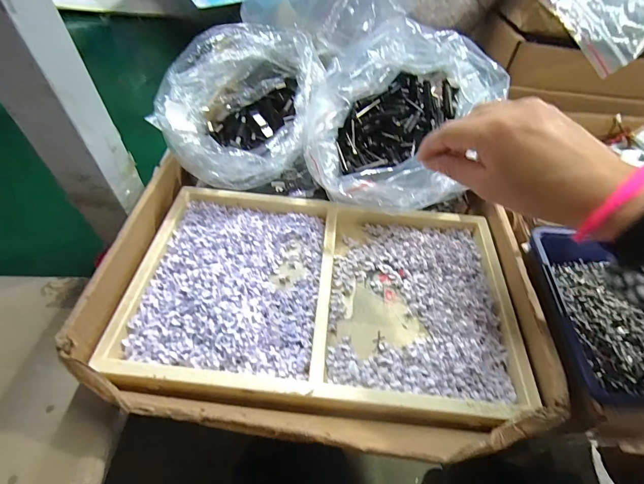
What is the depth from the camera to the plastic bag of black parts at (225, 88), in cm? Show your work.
Edges: (146, 118), (304, 116)
True span parallel to the image plane: about 17.8 cm
Apparent span = sqrt((304 - 146)^2 + (118 - 116)^2) = 158 px
Focal length: about 330 px
Depth = focal length * true span / apparent span = 330 * 17.8 / 158 = 37.2 cm
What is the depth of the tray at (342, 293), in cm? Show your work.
Edges: (93, 351), (540, 399)
True span parallel to the image plane: about 40.4 cm
Apparent span = sqrt((540 - 93)^2 + (399 - 351)^2) = 450 px
Depth = focal length * true span / apparent span = 330 * 40.4 / 450 = 29.6 cm
